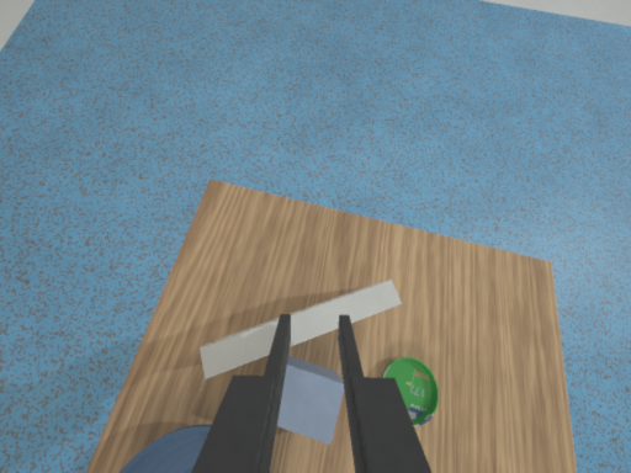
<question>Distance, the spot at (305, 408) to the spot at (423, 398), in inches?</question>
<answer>4.9 in.</answer>
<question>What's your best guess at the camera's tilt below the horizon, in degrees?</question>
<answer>71 deg.</answer>
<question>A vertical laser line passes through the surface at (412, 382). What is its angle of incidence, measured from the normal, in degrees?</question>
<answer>0 deg.</answer>
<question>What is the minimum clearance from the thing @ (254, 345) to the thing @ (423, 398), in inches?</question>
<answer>2.1 in.</answer>
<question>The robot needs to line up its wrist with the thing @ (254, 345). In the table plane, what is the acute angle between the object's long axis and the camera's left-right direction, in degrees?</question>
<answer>19 deg.</answer>
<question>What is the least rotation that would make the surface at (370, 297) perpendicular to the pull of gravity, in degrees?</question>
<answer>0 deg.</answer>
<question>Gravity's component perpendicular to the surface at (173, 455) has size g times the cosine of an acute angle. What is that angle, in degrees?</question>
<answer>34 deg.</answer>
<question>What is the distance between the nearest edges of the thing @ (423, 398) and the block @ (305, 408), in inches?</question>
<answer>1.7 in.</answer>
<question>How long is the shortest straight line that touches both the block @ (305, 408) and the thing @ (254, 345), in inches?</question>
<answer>0.3 in.</answer>
